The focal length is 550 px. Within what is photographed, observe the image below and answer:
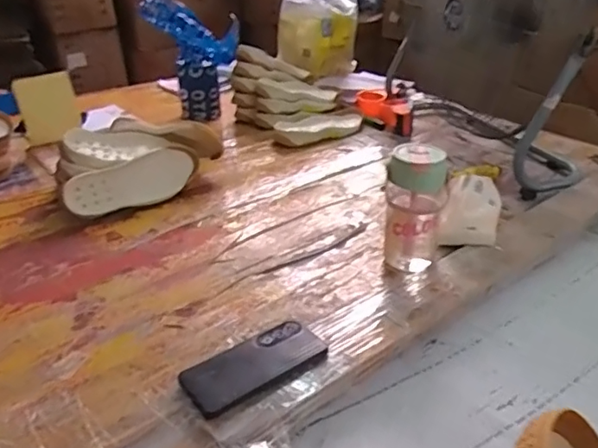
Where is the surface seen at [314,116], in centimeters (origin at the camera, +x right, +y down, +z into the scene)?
(4.1, -28.8, 146.3)

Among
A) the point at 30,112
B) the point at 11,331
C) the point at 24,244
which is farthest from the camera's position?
the point at 30,112

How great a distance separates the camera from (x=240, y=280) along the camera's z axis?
0.824 m

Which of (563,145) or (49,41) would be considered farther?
(49,41)

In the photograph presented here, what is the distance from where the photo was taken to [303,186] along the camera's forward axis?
111.8 cm

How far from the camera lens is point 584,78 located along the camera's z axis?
2000 mm

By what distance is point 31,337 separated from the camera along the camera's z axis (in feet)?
2.377

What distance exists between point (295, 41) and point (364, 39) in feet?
3.718

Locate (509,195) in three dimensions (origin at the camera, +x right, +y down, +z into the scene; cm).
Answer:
(41.8, -5.7, 107.7)

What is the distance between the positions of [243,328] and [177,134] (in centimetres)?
57.2

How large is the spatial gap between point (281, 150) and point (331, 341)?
0.677 metres

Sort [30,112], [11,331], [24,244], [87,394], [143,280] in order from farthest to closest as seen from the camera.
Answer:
1. [30,112]
2. [24,244]
3. [143,280]
4. [11,331]
5. [87,394]

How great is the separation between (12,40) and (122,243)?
2.025m

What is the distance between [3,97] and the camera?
150.9cm

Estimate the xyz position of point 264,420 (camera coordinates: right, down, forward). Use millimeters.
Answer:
(-37, 212, 591)

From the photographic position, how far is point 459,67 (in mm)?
1680

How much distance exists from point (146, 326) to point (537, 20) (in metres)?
0.984

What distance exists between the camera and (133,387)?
0.641 meters

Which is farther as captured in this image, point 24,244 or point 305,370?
point 24,244

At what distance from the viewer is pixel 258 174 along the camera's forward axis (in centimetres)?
116.4

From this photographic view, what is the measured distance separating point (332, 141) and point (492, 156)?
0.379 meters

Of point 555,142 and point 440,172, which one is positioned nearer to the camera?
point 440,172

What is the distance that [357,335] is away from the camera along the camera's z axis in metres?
0.701
